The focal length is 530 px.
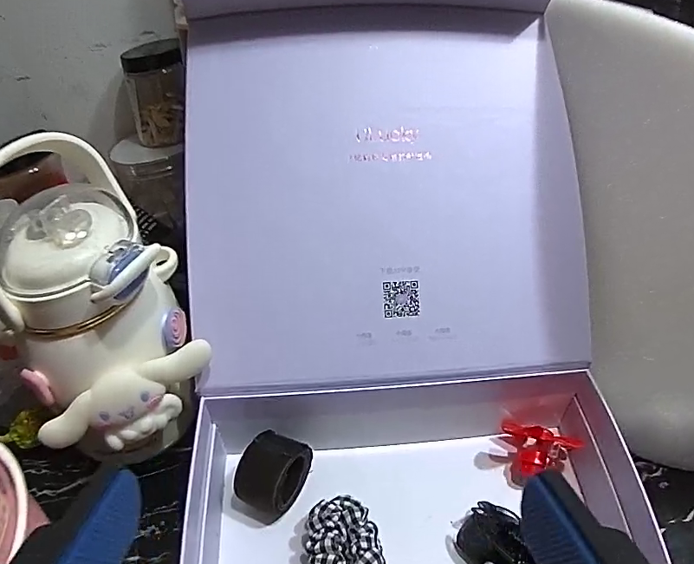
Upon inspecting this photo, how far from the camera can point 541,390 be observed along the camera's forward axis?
29.0cm

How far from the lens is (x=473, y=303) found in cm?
28.2

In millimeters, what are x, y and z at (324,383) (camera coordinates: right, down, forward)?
(-12, 53, 276)

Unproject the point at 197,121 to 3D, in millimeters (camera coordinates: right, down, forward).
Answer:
(-83, -92, 283)

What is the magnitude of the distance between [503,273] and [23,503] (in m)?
0.252

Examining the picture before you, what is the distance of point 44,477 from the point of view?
29.0 centimetres

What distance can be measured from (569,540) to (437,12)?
30.0cm

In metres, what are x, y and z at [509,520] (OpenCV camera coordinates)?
(0.085, 0.120, 0.245)

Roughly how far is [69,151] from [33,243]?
0.057m

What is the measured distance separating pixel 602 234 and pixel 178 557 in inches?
11.88

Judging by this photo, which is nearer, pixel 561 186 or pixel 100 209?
pixel 100 209

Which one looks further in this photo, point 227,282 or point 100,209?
point 227,282

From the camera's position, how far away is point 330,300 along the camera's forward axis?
0.278 metres

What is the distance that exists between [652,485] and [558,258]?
0.160m

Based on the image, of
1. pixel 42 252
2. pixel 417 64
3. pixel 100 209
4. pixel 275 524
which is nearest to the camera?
pixel 42 252

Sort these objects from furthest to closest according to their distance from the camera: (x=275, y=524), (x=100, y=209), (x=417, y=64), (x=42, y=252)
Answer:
(x=417, y=64) > (x=275, y=524) > (x=100, y=209) > (x=42, y=252)

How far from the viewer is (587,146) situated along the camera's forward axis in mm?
283

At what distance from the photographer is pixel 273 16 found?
290 millimetres

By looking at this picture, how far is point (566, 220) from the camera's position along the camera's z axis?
0.943 feet

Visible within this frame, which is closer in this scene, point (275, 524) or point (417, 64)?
point (275, 524)

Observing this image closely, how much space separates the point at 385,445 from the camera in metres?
0.309

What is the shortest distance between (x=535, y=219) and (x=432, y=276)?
0.226 ft

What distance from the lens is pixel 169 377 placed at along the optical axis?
0.251 meters
